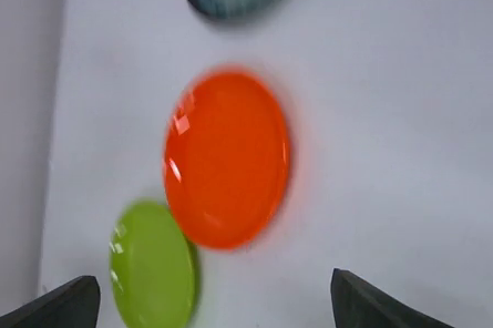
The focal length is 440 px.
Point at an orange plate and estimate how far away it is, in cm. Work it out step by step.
Location: (226, 151)
Opposite edges: (227, 68), (227, 248)
Apparent span = 248 - 68 = 180 px
Real span: about 14.6 cm
Depth = focal length * real span / apparent span = 440 * 14.6 / 180 = 35.7 cm
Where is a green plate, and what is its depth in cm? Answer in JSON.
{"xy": [153, 272], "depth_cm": 45.2}
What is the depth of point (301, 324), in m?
0.32
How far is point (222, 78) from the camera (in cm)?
35.9
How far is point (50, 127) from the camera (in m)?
0.64
